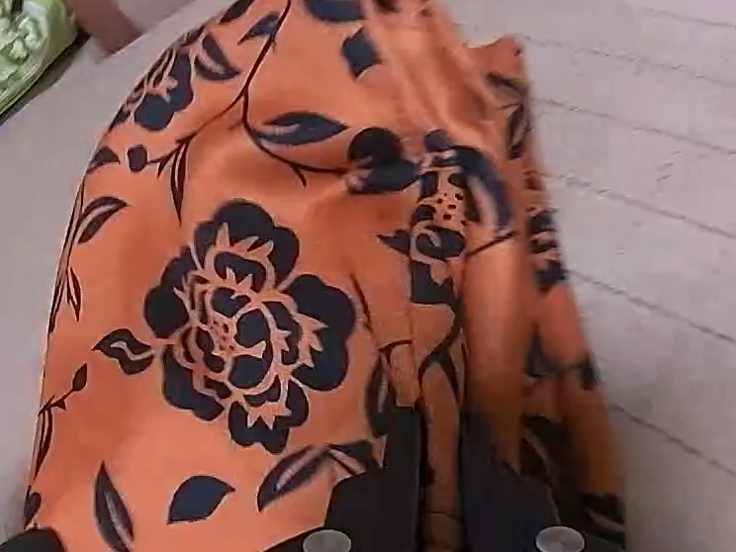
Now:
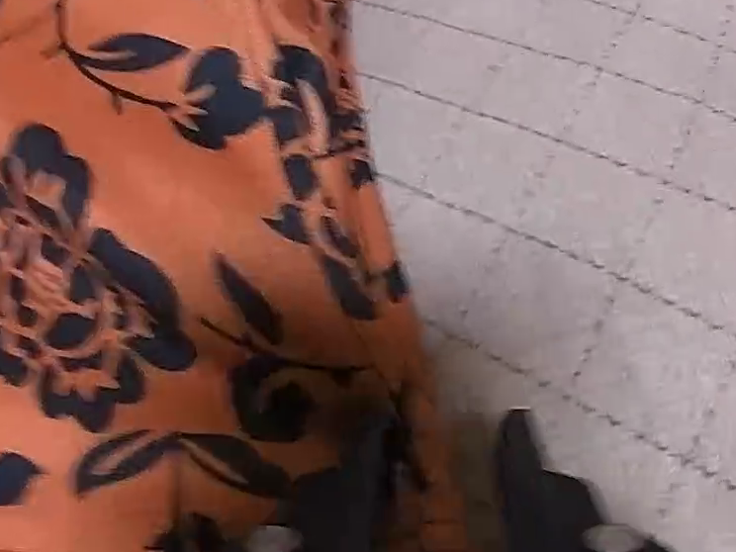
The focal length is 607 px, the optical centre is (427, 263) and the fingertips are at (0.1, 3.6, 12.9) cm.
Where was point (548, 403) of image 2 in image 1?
[719, 480]
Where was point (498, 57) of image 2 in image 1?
[674, 154]
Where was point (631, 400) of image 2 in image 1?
out of view
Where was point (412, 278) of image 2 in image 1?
[602, 369]
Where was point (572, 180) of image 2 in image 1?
out of view
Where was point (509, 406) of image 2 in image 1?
[685, 483]
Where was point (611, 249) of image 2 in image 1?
out of view
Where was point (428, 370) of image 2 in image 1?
[615, 449]
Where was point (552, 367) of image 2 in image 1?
[723, 447]
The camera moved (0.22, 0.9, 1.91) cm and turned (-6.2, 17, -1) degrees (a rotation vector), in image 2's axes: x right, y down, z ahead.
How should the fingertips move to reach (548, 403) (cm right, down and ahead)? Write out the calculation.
Match in image 1: (719, 480)
Lens distortion: too large to triangulate
Depth ≈ 15.3 cm
Right of the camera ≈ 3.2 cm
Down from the camera ≈ 3.6 cm
Offset = (right, down, depth) - fingertips = (3.2, 3.6, 15.3) - (0.1, 3.6, 12.9) = (3.1, 0.0, 2.4) cm
Would the fingertips close on that exact spot? no
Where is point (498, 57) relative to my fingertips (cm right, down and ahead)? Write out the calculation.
Match in image 1: (674, 154)
Lens distortion: significant, but it mostly cancels in the depth
Corrected for the turn = (674, 154) rotated by (6.2, -17, 1) degrees = (487, 97)
Shift in y = 97 - 57 = 40 px
Pixels from centre = 97 - 263 = -166 px
Depth = (focal length * move down - pixels from centre * move ahead) / shift = (607 * 0.9 - (-166) * 1.91) / 40 = (546.3 - (-317.06)) / 40 = 863.36 / 40 = 21.6 cm
Right of the camera ≈ 2.6 cm
Down from the camera ≈ -7.7 cm
Offset = (right, down, depth) - fingertips = (2.6, -7.7, 21.6) - (0.1, 3.6, 12.9) = (2.5, -11.3, 8.7) cm
Would the fingertips close on that exact spot? no
